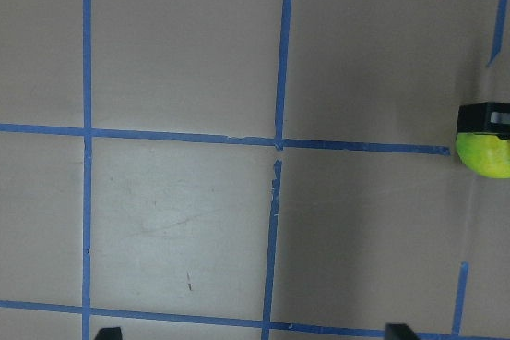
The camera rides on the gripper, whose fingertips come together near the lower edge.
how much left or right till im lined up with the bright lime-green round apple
From here, 27.3 centimeters to the right.

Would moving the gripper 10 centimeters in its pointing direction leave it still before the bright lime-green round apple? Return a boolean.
true

